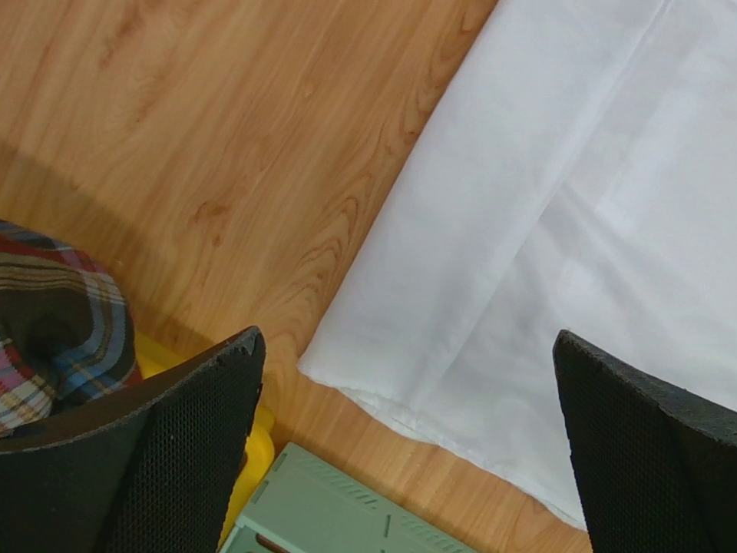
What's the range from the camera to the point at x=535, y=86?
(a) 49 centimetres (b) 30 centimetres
b
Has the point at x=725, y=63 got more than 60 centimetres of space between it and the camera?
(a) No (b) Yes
a
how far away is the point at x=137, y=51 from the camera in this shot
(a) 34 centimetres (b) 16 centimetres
a
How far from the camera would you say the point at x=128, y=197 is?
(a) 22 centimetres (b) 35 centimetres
b
